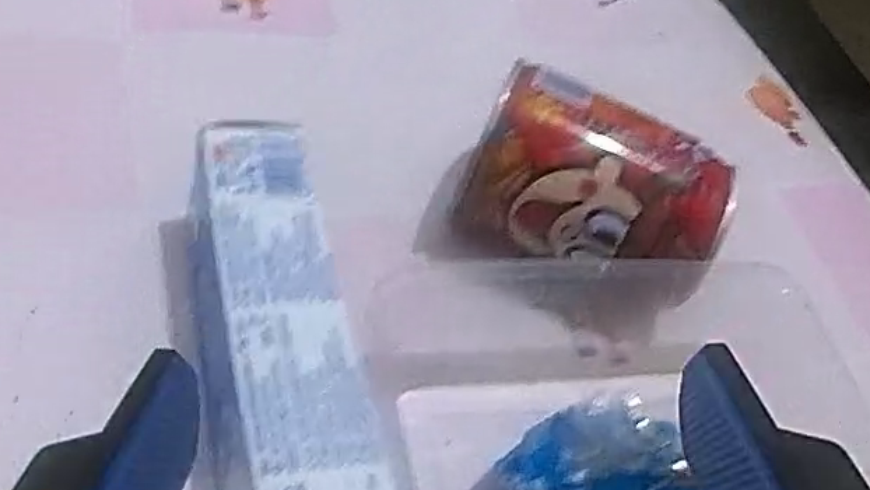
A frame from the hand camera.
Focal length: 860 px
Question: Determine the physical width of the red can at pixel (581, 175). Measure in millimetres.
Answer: Something like 56 mm.

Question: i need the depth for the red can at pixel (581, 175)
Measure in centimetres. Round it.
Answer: Estimated at 28 cm.

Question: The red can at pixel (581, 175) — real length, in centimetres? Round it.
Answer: It's about 9 cm long.

